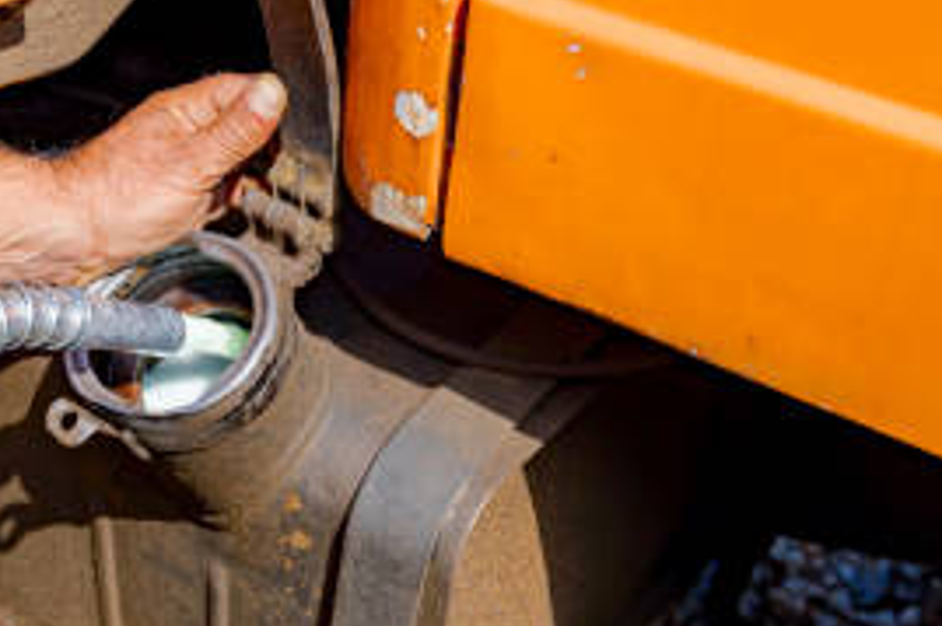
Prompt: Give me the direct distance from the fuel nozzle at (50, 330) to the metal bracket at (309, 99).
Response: 5.8 in

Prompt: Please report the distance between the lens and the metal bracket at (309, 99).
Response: 28.1 in

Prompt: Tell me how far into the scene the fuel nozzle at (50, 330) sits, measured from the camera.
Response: 26.5 in

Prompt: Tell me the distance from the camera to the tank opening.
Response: 30.3 in

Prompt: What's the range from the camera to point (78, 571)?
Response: 33.8 in

